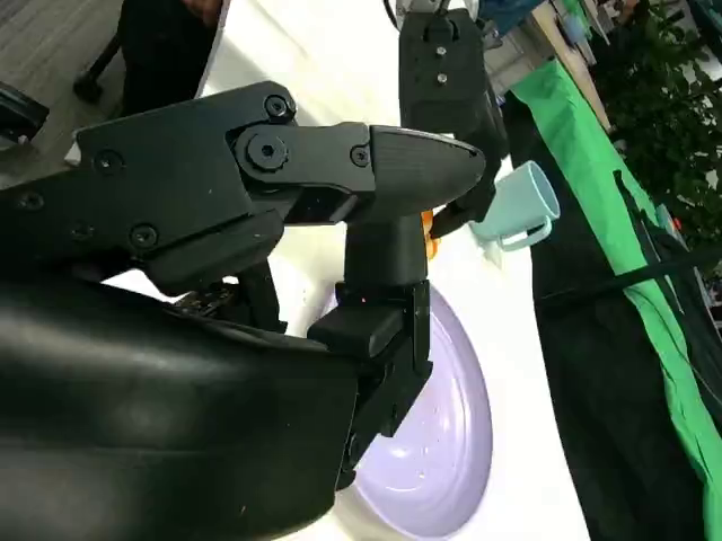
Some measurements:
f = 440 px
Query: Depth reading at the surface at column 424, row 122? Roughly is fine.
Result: The surface at column 424, row 122 appears at a camera distance of 25 centimetres.
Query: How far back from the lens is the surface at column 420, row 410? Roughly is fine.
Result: The estimated depth of the surface at column 420, row 410 from the camera is 30 centimetres.
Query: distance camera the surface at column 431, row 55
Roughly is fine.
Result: The camera's distance to the surface at column 431, row 55 comes out to 25 centimetres.
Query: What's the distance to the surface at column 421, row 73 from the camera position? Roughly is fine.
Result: The camera is separated from the surface at column 421, row 73 by 25 centimetres.
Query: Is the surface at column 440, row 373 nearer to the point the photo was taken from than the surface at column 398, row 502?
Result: No.
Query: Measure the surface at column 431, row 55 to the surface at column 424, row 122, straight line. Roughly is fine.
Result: Taking depth into account, the surface at column 431, row 55 and the surface at column 424, row 122 are 4 centimetres apart.
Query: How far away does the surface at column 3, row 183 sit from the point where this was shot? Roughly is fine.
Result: The depth of the surface at column 3, row 183 is 72 centimetres.
